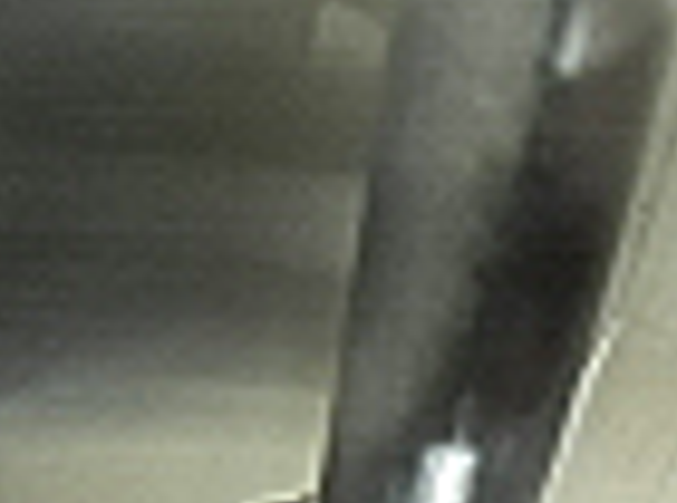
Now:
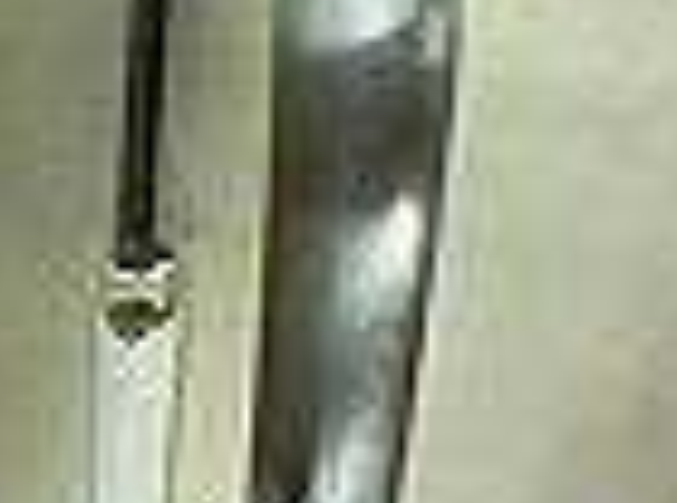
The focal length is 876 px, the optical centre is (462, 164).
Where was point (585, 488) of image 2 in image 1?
out of view
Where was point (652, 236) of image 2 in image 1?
out of view
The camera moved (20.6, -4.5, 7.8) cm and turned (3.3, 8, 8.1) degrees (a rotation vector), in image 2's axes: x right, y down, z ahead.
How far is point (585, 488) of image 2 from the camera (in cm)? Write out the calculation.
In image 1: out of view, so can't triangulate
Depth ≈ 83.1 cm
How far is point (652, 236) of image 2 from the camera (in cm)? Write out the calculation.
In image 1: out of view, so can't triangulate
Depth ≈ 75.1 cm
